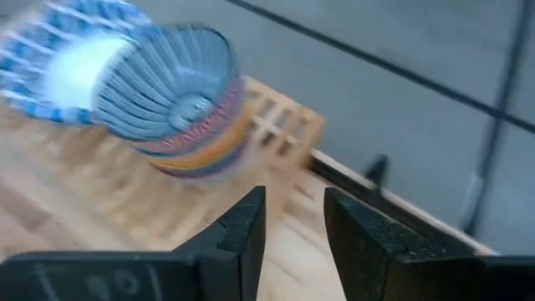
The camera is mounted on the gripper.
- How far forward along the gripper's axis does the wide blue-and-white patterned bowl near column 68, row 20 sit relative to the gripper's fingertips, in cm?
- Still 29.6 cm.
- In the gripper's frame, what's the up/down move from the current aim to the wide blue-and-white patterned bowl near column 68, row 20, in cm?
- A correction of 9.4 cm up.
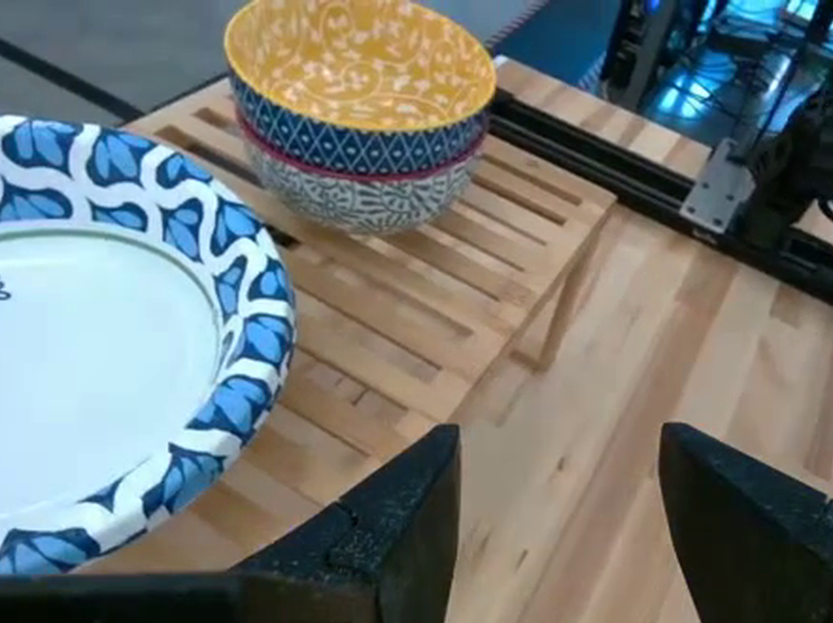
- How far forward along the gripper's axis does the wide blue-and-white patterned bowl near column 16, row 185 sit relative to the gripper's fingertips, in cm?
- Still 14.5 cm.
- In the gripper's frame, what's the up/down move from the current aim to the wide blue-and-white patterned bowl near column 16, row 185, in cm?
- A correction of 3.4 cm up.
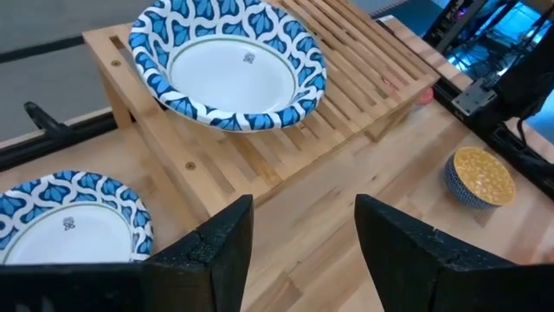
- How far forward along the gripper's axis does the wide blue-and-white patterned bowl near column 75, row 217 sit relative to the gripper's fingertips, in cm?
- Still 20.4 cm.
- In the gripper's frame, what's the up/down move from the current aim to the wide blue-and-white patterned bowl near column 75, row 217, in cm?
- A correction of 13.1 cm down.
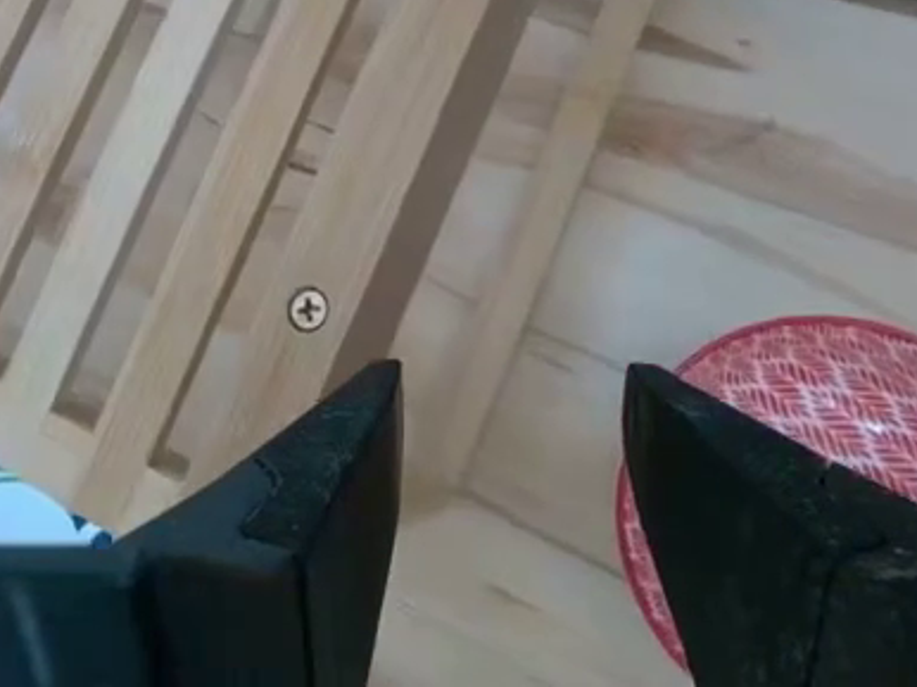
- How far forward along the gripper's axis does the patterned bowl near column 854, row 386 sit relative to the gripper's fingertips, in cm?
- Still 11.8 cm.
